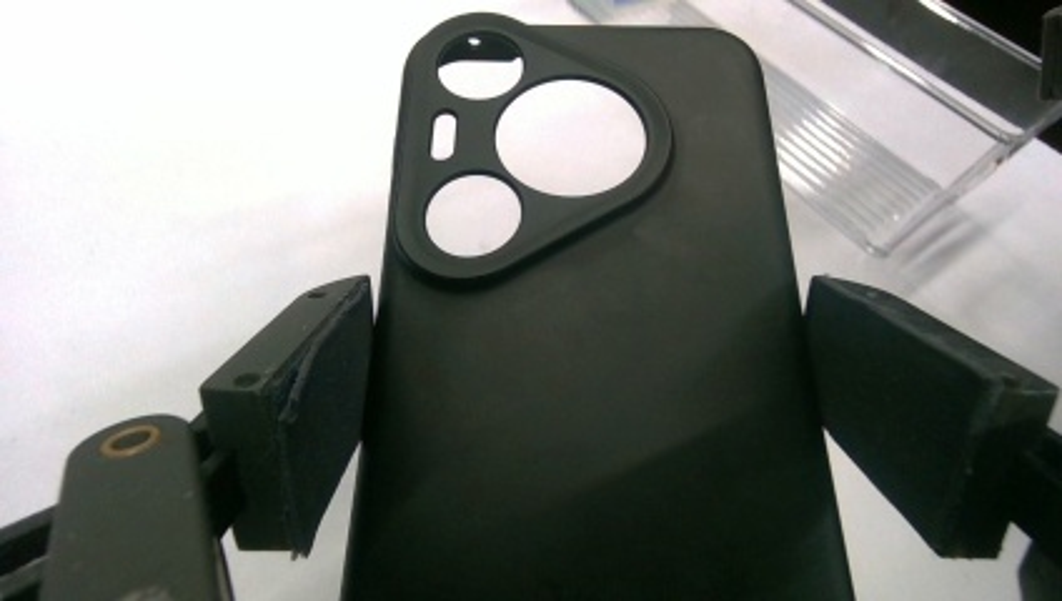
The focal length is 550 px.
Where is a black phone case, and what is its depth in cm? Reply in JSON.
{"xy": [594, 467], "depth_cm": 8.3}
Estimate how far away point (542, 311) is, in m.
0.091
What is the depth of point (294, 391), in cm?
6.5
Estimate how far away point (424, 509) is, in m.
0.082
